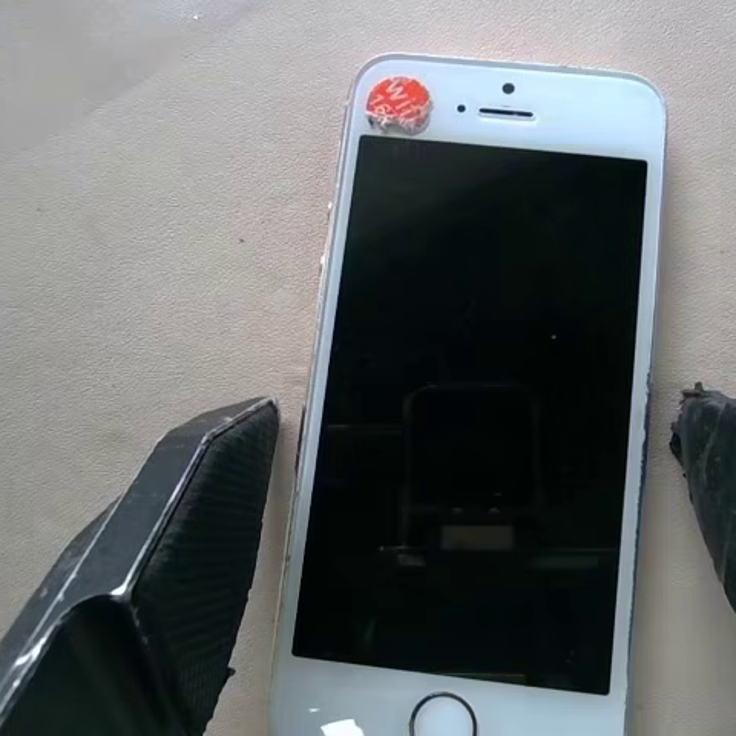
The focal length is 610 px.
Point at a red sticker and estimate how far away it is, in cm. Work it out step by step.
Pixel: (399, 103)
Opposite edges: (367, 99), (431, 108)
Size in the image = sqrt((431 - 367)^2 + (108 - 99)^2) = 65 px
True size ≈ 1.1 cm
Distance = focal length * true size / size in the image = 610 * 1.1 / 65 = 10.3 cm
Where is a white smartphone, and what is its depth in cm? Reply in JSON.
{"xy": [483, 402], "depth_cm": 9.6}
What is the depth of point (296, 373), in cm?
10.8
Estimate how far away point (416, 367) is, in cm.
9.6
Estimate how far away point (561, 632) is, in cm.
9.2
